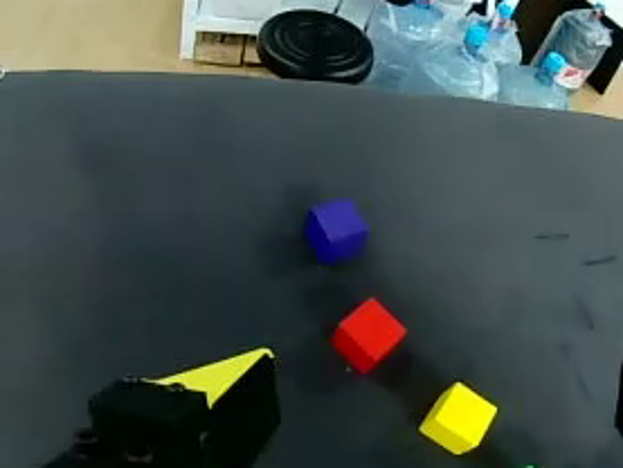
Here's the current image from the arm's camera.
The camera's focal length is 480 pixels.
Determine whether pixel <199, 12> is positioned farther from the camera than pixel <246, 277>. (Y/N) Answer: Y
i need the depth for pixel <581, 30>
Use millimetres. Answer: 1665 mm
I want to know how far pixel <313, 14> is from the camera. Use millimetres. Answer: 1226 mm
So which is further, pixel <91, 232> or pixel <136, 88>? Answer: pixel <136, 88>
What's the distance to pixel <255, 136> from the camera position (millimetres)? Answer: 384 mm
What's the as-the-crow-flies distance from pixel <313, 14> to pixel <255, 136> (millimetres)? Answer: 993 mm
